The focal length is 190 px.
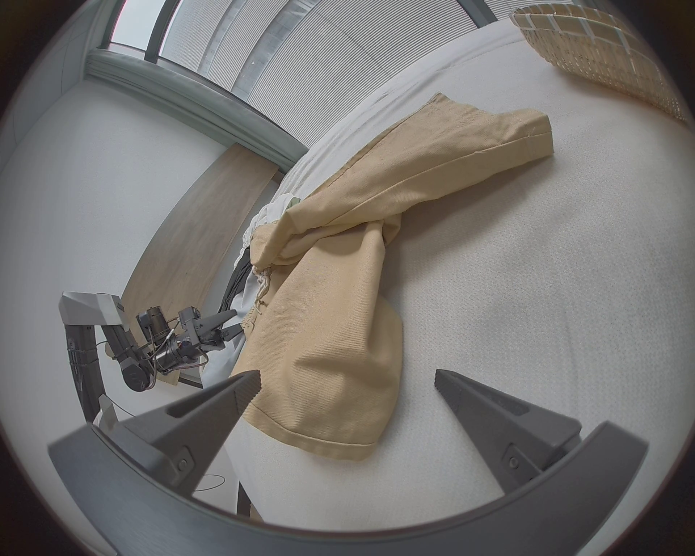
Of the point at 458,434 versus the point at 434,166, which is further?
the point at 434,166

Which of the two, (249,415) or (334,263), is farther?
(334,263)

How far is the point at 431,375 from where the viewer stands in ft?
0.287

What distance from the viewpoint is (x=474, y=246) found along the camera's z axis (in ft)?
0.319

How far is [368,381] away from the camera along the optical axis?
3.27 inches

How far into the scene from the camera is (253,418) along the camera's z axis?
7.8cm

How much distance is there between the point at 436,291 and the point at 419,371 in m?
0.048

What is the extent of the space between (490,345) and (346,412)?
0.075 m

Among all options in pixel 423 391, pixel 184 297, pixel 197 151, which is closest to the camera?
pixel 423 391

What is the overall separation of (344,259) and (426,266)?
55 millimetres

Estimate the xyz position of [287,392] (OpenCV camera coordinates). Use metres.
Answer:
(-0.030, 0.057, 0.083)

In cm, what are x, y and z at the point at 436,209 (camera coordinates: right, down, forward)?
(6.8, -5.3, 13.0)

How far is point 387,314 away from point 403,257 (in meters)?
0.049

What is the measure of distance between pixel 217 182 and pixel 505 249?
135.1 centimetres

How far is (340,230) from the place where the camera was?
0.443 ft

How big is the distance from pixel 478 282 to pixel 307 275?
0.348ft

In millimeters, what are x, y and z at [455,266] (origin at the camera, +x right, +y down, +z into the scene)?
(65, -7, 102)

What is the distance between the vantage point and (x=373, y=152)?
26.0 cm

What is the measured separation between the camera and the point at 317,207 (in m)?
0.131

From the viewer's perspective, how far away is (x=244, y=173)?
1.062m

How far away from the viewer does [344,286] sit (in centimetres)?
10.7

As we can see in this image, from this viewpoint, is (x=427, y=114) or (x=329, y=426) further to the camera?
(x=427, y=114)

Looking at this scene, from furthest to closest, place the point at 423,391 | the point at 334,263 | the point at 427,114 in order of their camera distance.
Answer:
the point at 427,114 > the point at 334,263 > the point at 423,391
